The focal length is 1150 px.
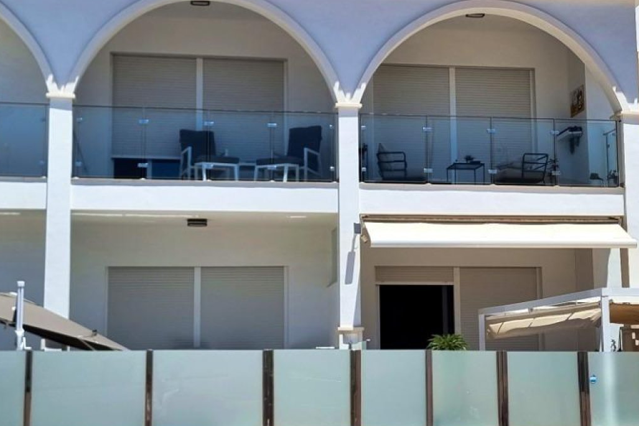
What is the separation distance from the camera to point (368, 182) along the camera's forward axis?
17905 millimetres

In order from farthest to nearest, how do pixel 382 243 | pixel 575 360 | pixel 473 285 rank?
pixel 473 285 > pixel 382 243 > pixel 575 360

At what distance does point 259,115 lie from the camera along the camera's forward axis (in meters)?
18.5

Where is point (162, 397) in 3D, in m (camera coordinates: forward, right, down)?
(11.82, -1.59, 1.87)

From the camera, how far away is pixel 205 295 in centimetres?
1943

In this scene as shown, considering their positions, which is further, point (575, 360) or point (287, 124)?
point (287, 124)

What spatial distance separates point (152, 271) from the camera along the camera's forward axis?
63.4 ft

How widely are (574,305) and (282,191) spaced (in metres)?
4.96

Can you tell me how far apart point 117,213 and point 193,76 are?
3.53 meters

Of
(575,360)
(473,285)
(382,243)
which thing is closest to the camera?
(575,360)

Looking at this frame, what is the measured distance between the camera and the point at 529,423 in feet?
40.9

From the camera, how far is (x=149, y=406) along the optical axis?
11.8m

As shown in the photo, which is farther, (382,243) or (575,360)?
(382,243)

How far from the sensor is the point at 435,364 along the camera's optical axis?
12.4 meters

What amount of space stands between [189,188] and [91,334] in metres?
3.78

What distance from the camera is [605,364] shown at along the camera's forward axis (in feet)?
41.7

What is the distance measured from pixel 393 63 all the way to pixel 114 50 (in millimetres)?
4816

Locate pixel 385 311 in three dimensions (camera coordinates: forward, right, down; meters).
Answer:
(19.83, 1.13, 1.69)

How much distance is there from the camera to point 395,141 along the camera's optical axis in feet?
61.7

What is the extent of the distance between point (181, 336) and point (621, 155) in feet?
25.6

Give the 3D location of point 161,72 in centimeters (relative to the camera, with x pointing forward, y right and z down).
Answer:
(1964, -269, -239)

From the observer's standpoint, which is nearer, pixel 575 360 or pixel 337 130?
pixel 575 360

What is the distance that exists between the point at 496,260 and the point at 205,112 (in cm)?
581
